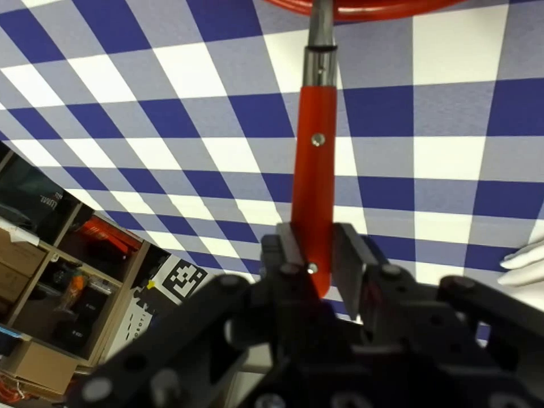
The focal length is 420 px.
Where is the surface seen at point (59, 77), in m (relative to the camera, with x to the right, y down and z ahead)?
(-0.175, -0.105, 0.329)

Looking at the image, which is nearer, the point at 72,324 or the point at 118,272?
the point at 72,324

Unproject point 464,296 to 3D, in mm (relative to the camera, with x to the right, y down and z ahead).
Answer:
(53, 26, 121)

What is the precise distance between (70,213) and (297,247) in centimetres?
196.6

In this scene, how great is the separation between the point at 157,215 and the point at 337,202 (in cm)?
23.3

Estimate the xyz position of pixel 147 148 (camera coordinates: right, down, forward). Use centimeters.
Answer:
(-11.7, -5.2, 38.2)

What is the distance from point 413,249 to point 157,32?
29.3 centimetres

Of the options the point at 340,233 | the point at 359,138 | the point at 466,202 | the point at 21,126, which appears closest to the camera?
the point at 340,233

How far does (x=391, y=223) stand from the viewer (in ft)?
1.247

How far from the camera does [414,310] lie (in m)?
0.105

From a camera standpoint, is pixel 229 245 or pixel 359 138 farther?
pixel 229 245

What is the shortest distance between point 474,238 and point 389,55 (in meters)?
0.197

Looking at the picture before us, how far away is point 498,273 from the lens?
1.308 feet

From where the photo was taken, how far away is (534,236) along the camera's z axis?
34.3 cm

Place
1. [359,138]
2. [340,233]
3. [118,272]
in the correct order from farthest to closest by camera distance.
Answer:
[118,272] → [359,138] → [340,233]

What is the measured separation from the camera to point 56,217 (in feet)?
6.035

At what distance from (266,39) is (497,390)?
0.223 meters

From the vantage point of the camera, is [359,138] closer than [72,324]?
Yes

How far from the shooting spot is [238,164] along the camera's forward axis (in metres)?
0.366

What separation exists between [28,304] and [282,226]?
2000mm

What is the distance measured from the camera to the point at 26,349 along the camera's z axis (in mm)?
1559

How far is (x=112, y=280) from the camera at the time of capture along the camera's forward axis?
6.375 ft

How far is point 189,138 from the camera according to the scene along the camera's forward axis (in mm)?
352
